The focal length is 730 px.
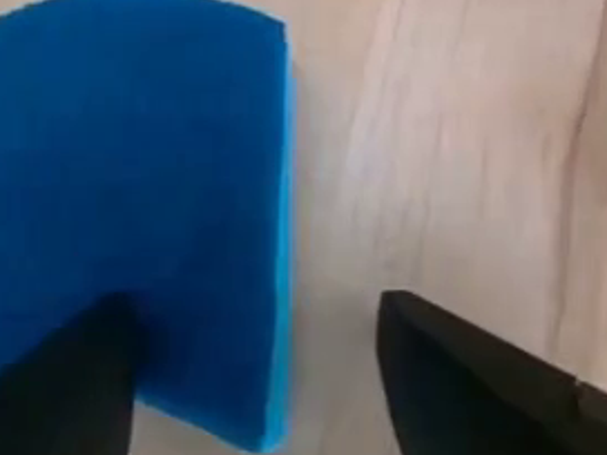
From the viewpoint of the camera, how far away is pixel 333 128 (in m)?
0.12

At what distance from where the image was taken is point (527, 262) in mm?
114

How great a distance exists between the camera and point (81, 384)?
0.241 ft

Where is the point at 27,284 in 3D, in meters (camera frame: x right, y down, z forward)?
(-0.040, 0.008, 0.102)

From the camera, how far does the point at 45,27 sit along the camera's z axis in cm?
10.4

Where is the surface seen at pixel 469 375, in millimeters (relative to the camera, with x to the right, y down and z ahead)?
(17, 16, 81)

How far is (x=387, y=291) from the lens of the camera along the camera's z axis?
0.11 meters

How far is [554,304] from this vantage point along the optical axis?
0.11 metres

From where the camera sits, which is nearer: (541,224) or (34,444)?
(34,444)

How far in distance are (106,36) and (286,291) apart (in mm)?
46

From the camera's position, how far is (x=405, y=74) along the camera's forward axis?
0.390 feet

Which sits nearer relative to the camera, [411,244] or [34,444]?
[34,444]

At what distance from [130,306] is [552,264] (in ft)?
0.20

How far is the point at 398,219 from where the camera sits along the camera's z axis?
0.381 feet

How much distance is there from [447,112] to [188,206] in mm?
44

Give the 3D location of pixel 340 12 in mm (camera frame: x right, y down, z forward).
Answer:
(6, -36, 121)

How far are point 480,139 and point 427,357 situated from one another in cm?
4.1

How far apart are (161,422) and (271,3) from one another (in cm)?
7.1

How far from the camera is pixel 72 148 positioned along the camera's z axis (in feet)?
0.34

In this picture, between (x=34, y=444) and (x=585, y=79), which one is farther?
(x=585, y=79)

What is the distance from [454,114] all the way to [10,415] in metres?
0.08
